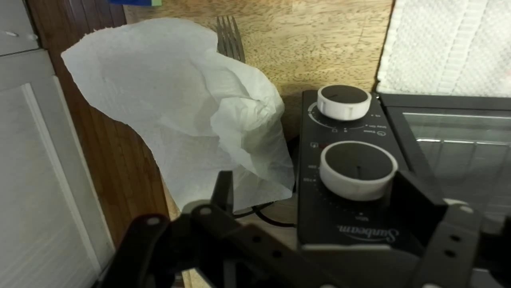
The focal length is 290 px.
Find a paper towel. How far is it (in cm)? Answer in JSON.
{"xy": [179, 92], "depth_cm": 30.1}
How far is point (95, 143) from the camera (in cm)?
155.4
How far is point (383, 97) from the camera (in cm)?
28.8
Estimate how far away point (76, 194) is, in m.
1.557
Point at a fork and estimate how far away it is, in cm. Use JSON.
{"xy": [230, 42], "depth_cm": 30.1}
